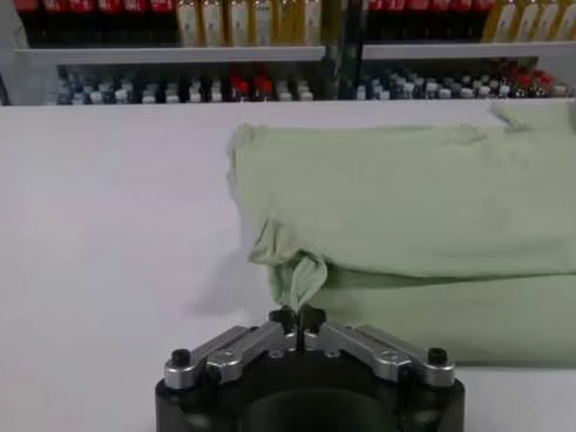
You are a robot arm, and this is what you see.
Operator: Tell me the distance between the camera and the spot at column 405, row 45.
A: 76 inches B: 48 inches
Robot: B
Operator: What depth does the camera see the spot at column 95, row 127 at?
A: 37 inches B: 18 inches
Robot: B
Operator: Kindly provide the distance between the spot at column 405, row 45 and the spot at column 63, row 319.
A: 50 inches B: 30 inches
Robot: A
Operator: between the spot at column 63, row 319 and the spot at column 175, row 189 which is further from camera
A: the spot at column 63, row 319 B: the spot at column 175, row 189
Robot: B
Operator: The spot at column 485, row 414 vs the spot at column 419, row 247: is the first one nearer the camera?
A: Yes B: No
Robot: A
Operator: How far away from the viewer does the spot at column 380, row 311 sit?
A: 10 inches B: 5 inches C: 20 inches
Robot: A
Operator: Can you estimate how far the spot at column 95, row 127 is from the spot at column 175, row 189?
A: 7 inches B: 10 inches C: 5 inches
Robot: A
